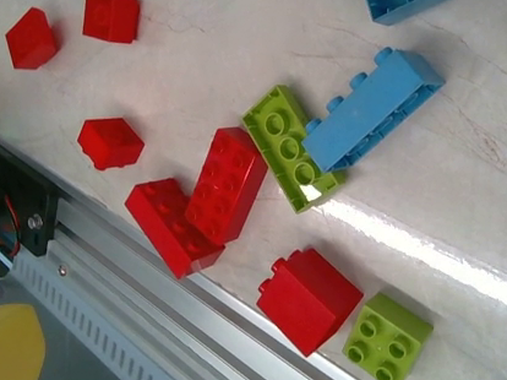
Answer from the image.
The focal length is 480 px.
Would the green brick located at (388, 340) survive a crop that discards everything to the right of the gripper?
no
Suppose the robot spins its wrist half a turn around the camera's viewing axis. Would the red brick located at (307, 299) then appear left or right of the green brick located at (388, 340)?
right
